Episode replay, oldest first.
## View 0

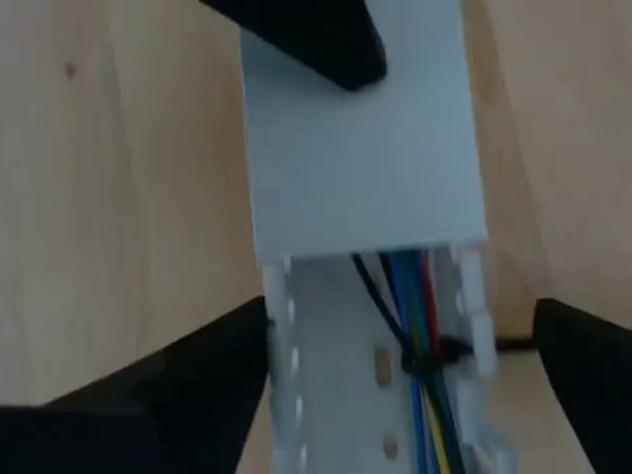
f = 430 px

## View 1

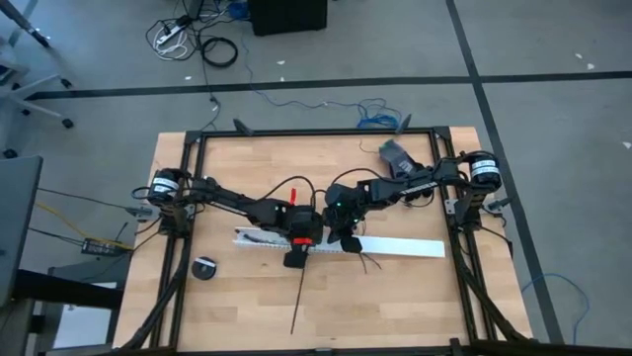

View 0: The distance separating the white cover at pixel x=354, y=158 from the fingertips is 43 mm.
